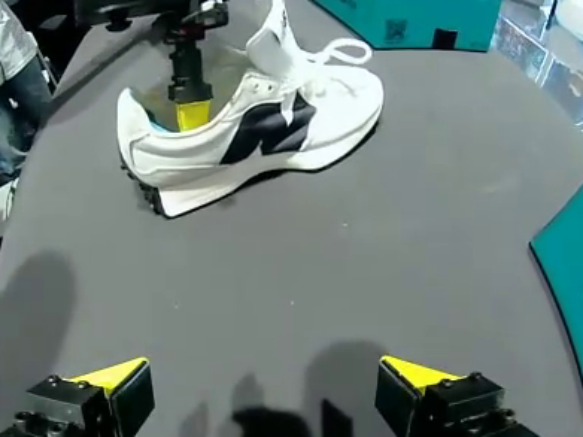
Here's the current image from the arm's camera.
Input: What is the depth value of the shoe at (x=260, y=131) (metres)? Tell me briefly.
Output: Roughly 0.272 m.
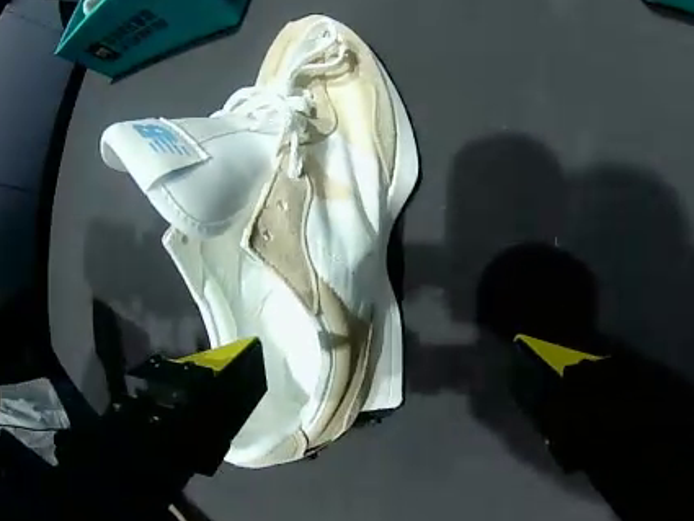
Input: What is the depth value of the spot at (x=466, y=57) (metres)? Tell me briefly.
Output: Roughly 0.202 m.
